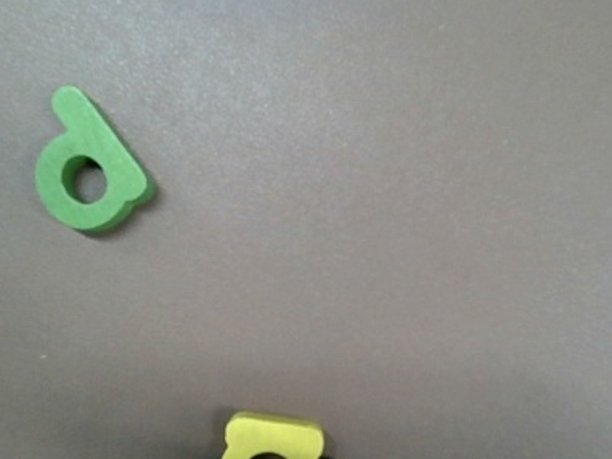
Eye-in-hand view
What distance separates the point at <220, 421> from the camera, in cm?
Approx. 15.5 cm.
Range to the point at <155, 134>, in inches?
Approx. 6.2 in.
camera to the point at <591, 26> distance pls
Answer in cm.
Approx. 15.7 cm.
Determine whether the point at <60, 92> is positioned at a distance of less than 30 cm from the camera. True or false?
True.
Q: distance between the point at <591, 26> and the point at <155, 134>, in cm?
Approx. 11.2 cm.
